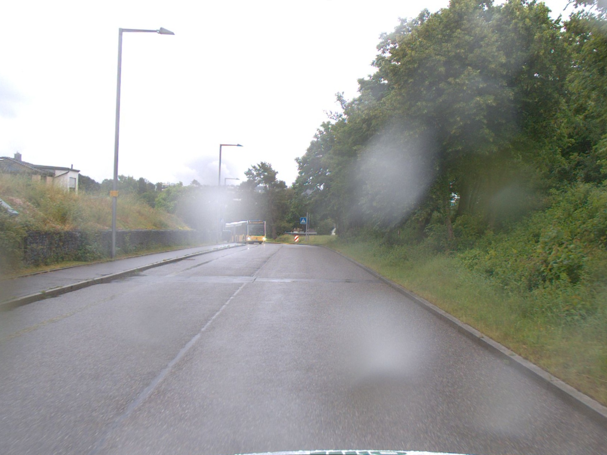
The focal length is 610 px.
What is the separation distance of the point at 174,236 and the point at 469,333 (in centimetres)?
3016

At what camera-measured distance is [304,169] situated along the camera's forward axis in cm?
6303

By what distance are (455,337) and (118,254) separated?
17.8 m

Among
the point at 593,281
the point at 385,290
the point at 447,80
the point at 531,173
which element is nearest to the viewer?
the point at 593,281

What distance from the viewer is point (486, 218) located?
72.3 feet

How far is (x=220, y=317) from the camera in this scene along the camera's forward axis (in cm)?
956

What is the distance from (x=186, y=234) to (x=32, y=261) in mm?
24405

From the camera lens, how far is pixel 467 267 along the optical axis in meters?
14.6

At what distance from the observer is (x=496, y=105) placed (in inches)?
779

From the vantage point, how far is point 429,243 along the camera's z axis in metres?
24.9

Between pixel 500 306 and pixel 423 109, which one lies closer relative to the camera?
pixel 500 306

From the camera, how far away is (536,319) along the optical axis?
8347 millimetres

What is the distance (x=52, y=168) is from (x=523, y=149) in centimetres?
5216

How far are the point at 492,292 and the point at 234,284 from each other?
644cm

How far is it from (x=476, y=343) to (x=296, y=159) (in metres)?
56.2

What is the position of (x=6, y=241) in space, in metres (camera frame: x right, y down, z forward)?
(-7.06, 0.31, 14.85)

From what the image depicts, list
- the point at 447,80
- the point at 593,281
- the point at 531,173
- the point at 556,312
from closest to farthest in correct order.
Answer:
the point at 556,312
the point at 593,281
the point at 447,80
the point at 531,173

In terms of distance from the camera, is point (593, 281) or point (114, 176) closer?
point (593, 281)

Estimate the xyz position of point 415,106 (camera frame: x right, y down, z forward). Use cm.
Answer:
(353, -363, 1922)

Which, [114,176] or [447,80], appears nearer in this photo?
[447,80]

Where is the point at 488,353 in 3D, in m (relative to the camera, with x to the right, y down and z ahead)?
(2.15, 1.40, 7.06)

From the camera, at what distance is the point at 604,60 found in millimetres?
10642

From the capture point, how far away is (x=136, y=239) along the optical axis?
1093 inches
